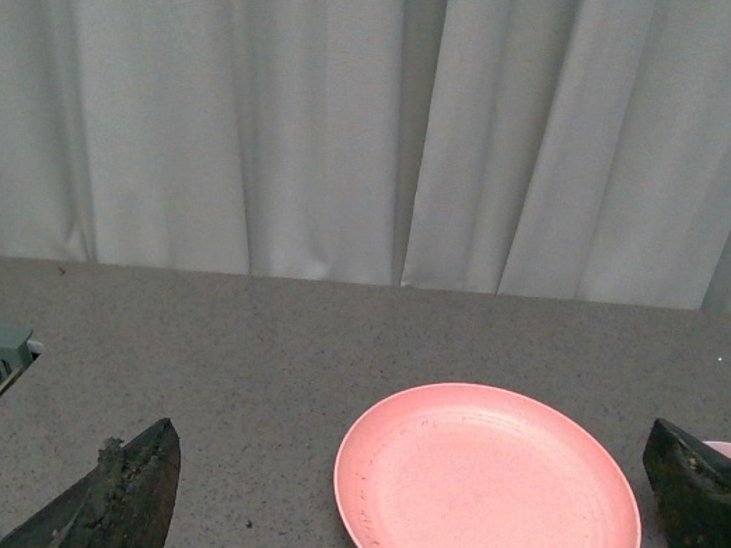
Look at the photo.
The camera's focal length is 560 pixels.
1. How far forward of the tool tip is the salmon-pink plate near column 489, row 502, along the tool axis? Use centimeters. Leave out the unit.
23.2
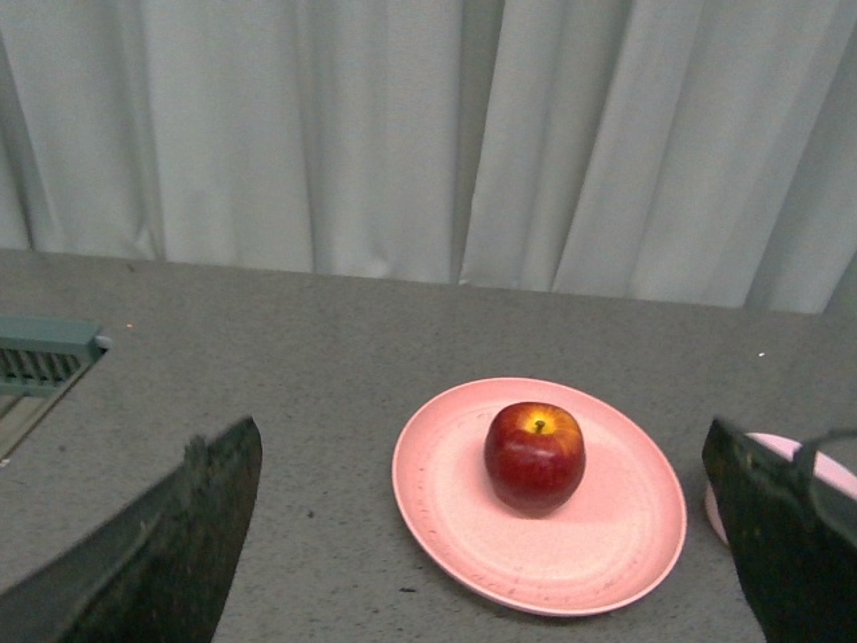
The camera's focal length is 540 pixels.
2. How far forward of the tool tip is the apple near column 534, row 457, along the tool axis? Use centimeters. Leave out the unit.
20.5
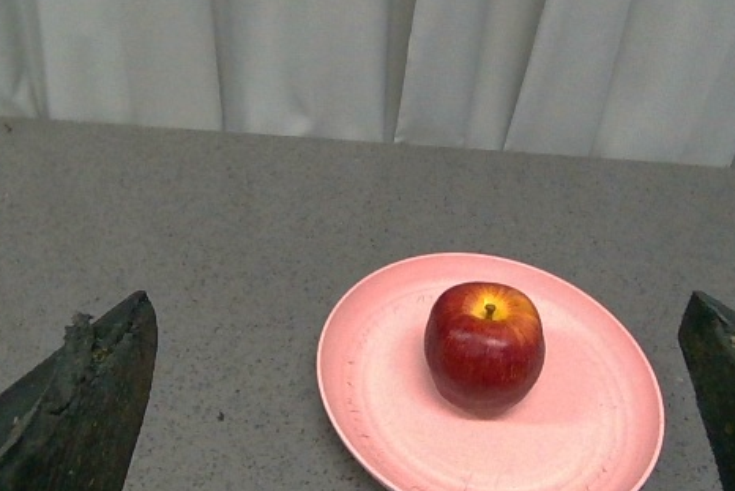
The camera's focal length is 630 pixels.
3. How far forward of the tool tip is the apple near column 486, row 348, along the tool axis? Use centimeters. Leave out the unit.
20.3
